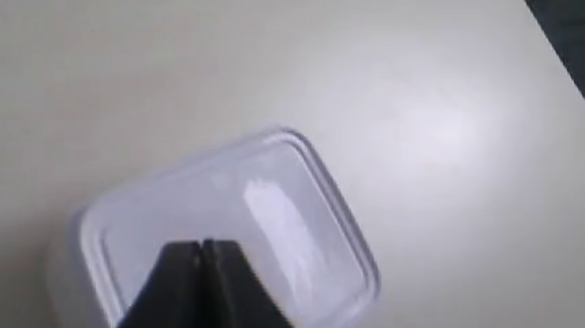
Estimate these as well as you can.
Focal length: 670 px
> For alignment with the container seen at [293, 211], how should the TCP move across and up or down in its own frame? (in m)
0.058 m right, then 0.129 m down
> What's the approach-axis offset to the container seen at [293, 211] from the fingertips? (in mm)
262 mm
